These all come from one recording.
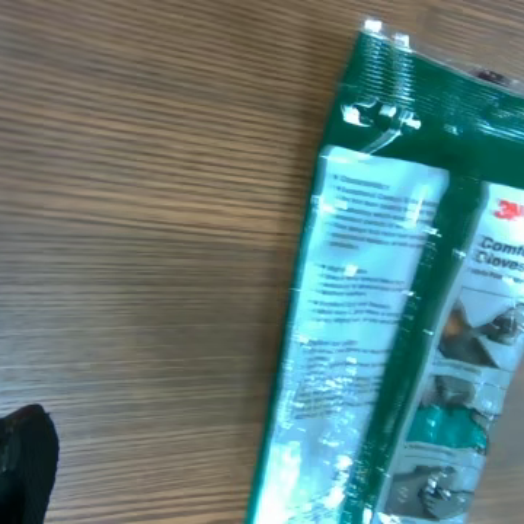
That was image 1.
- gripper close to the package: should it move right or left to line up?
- Right
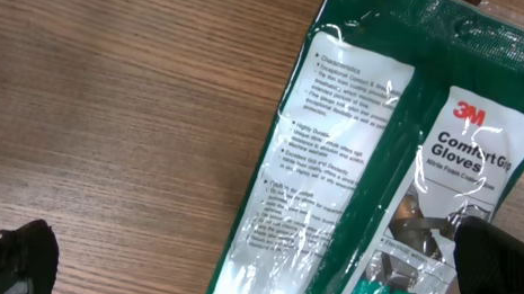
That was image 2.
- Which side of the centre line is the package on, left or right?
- Right
